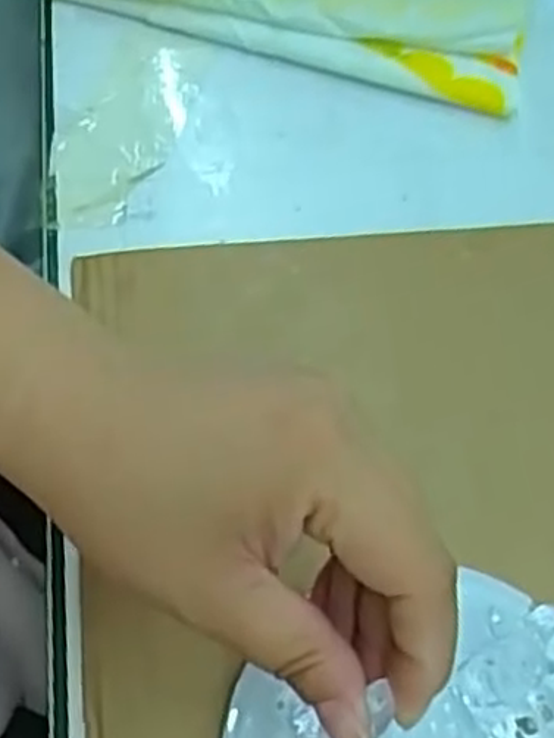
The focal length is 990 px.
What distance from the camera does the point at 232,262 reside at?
395 mm

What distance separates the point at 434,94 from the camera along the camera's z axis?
16.68 inches

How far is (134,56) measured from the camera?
1.386ft

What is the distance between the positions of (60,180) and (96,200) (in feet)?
0.059

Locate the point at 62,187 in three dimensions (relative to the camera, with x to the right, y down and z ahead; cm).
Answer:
(-8.9, -7.5, 40.0)

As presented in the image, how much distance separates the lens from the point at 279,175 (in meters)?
0.410

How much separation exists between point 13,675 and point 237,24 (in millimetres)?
286

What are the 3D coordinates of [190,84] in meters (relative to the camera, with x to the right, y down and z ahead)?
(-0.037, -0.123, 0.419)

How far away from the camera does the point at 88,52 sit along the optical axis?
42.2cm

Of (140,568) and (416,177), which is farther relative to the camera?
(416,177)

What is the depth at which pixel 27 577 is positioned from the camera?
441mm

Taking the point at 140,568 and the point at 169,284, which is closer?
the point at 140,568

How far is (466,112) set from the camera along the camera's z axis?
0.421 m

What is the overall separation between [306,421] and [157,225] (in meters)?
0.183

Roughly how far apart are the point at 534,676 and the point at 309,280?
161 mm

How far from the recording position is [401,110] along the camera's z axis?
0.419 m

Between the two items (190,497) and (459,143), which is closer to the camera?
(190,497)

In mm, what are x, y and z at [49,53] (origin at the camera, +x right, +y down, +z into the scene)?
(-100, -138, 419)

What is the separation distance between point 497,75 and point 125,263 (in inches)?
7.06

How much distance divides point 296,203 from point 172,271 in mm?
59

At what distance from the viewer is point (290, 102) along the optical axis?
0.419m
